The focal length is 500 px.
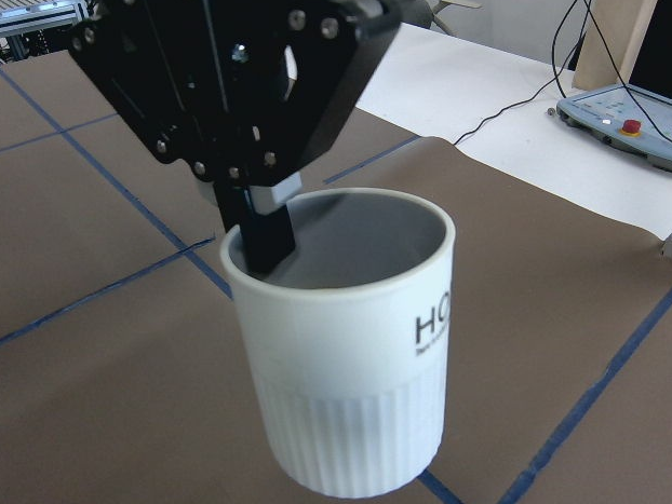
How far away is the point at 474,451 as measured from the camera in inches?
14.88

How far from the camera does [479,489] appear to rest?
0.356 m

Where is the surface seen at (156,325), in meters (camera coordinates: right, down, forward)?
(-0.173, 0.071, 0.483)

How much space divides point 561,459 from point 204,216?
0.460 m

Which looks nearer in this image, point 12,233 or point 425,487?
point 425,487

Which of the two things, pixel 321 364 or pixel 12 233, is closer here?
pixel 321 364

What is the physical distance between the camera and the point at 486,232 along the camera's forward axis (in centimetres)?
58.5

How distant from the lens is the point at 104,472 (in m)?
0.371

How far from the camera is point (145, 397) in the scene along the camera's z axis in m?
0.421

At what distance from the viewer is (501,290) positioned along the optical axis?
510mm

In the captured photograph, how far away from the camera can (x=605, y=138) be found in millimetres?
929

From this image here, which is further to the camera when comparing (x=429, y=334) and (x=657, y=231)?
(x=657, y=231)

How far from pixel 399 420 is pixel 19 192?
0.658 metres

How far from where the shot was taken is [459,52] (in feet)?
4.445

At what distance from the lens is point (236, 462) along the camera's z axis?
37.5cm

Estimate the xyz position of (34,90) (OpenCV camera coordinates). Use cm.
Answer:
(-56.7, -30.4, 93.9)

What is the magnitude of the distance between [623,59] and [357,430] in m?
1.146

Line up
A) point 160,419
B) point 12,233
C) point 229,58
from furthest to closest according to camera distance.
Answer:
point 12,233 → point 160,419 → point 229,58

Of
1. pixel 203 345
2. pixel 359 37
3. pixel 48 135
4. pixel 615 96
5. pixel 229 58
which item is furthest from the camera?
pixel 615 96

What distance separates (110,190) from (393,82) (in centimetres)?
76.1

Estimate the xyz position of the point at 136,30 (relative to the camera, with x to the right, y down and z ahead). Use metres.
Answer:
(-0.074, -0.082, 0.185)

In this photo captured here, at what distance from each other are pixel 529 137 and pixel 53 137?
0.844 m

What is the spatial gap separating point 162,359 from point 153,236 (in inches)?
7.53
